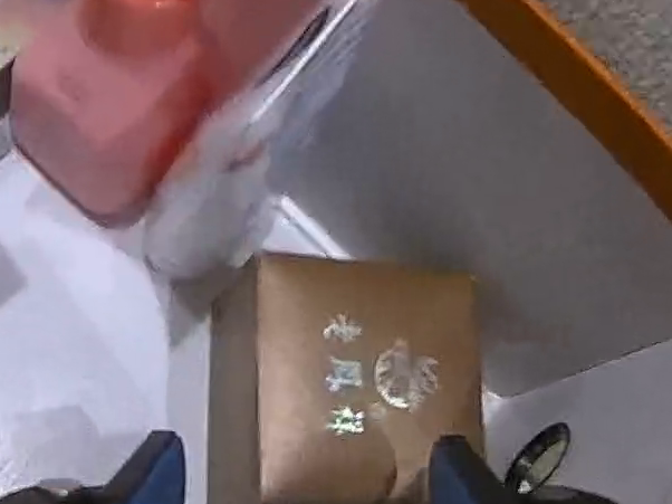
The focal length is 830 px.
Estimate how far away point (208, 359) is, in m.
0.230
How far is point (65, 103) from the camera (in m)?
0.193
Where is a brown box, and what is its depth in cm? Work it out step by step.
Pixel: (341, 371)
Edges: (210, 385), (480, 385)
Span in the image = 480 − 210 = 270 px
True span ≈ 7.0 cm
Depth = focal length × true span ÷ span in the image = 830 × 7.0 ÷ 270 = 21.5 cm
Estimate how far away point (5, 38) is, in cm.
21.8
